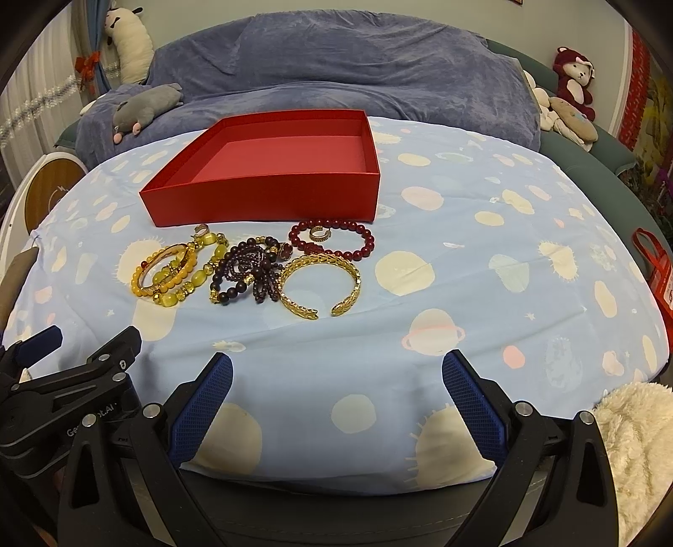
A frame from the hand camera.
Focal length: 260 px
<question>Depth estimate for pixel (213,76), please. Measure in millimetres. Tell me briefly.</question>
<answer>983 mm from the camera.</answer>
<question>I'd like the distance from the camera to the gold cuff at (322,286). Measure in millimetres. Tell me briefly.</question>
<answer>That's 188 mm.</answer>
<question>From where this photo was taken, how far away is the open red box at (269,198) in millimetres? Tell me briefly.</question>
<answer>214 mm or so.</answer>
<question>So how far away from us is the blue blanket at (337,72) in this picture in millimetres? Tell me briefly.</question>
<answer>Approximately 950 mm.</answer>
